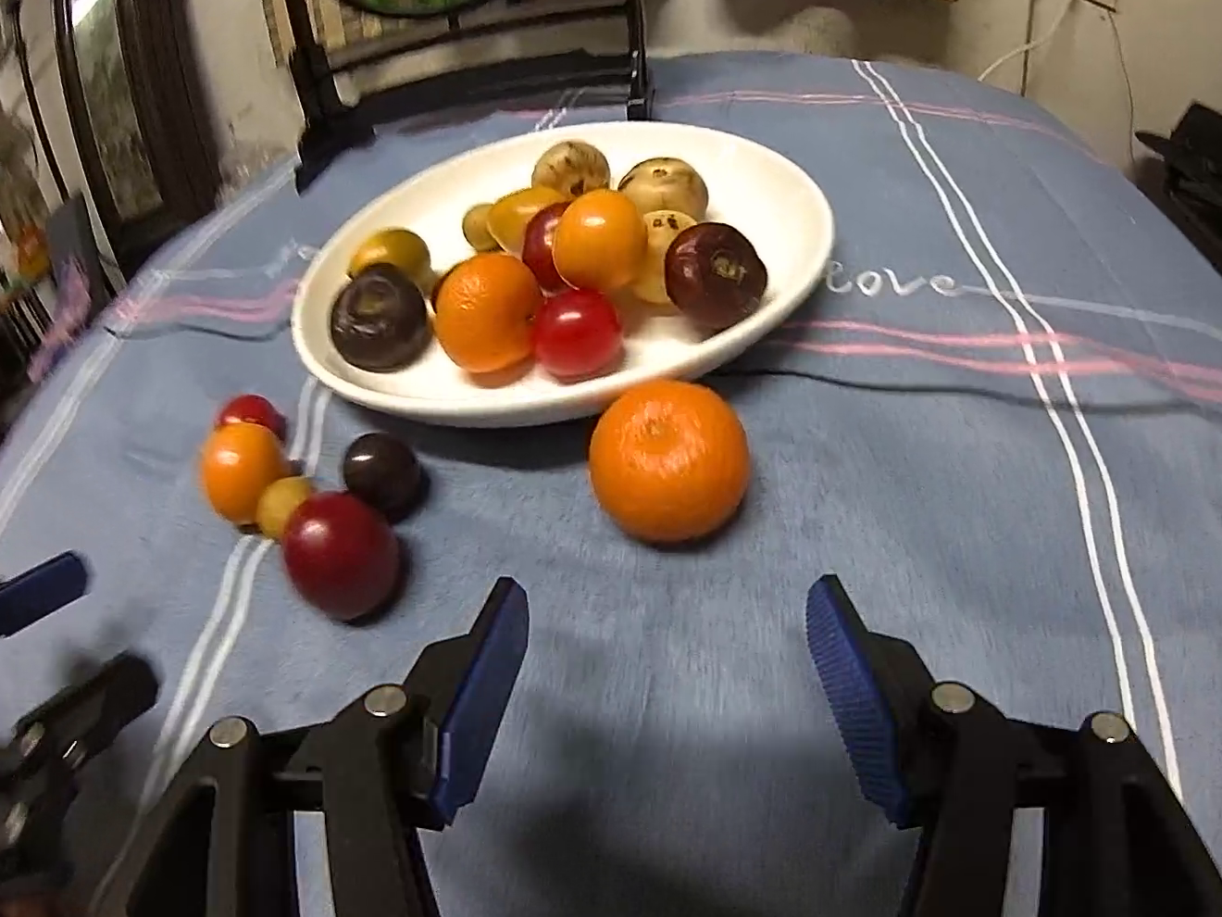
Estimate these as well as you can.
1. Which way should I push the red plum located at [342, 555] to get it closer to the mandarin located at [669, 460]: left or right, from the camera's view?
Right
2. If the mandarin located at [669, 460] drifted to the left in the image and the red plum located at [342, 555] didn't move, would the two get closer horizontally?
Yes
